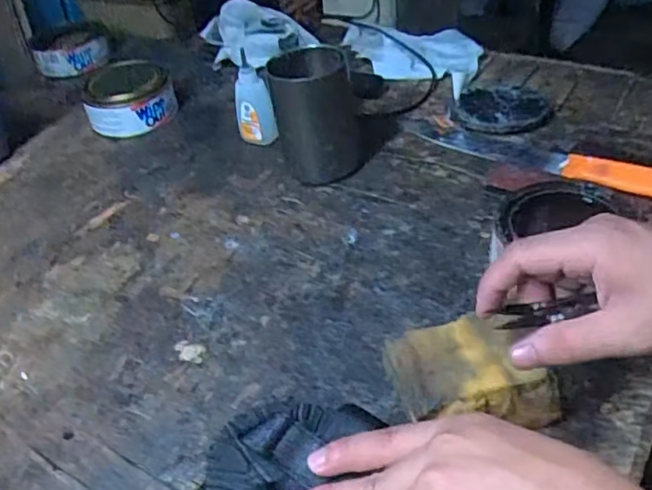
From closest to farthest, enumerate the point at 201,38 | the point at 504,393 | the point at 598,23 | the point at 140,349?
the point at 504,393 → the point at 140,349 → the point at 201,38 → the point at 598,23

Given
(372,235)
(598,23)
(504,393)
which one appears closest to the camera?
(504,393)

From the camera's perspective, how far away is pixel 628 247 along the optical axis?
313 mm

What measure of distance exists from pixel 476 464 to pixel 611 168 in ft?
1.194

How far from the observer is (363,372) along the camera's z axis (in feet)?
1.427

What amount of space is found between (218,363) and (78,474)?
0.114 metres

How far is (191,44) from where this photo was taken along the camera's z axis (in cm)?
79.3

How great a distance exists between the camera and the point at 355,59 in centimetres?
73.7

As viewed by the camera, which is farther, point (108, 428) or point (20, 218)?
point (20, 218)

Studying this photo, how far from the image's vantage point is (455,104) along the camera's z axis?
2.110 feet

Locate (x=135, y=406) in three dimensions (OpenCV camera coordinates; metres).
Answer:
(-0.131, 0.112, 0.431)

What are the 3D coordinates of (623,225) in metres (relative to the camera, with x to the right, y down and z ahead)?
(0.152, -0.010, 0.321)

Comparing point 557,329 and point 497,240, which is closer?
point 557,329

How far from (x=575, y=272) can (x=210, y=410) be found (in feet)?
0.819

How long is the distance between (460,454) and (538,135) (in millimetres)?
412

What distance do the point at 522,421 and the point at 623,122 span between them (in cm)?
37.2

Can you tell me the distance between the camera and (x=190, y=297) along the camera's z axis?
0.501m

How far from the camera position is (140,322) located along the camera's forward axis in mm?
483

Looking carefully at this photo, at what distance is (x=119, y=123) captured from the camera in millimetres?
666

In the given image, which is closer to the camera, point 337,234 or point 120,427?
point 120,427

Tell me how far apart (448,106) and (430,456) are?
0.447 meters

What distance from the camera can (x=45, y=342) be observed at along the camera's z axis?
18.84 inches

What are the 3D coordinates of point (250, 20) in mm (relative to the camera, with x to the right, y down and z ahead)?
(-87, -260, 727)
